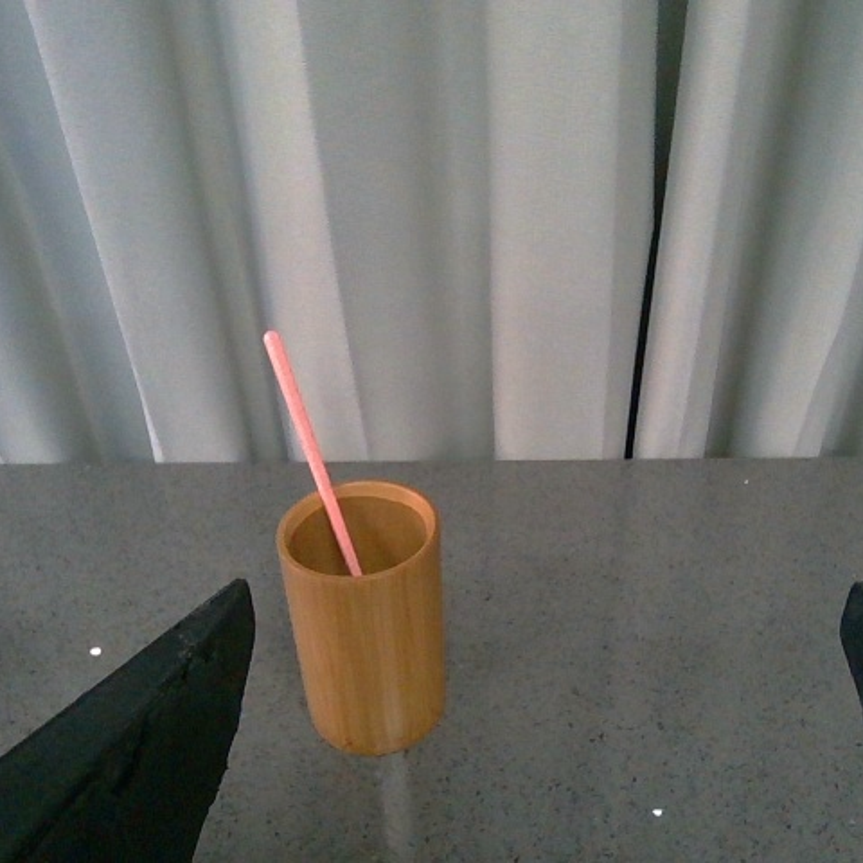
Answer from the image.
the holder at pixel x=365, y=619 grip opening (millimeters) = 75
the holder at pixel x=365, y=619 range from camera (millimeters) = 338
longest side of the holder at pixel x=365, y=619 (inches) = 5.8
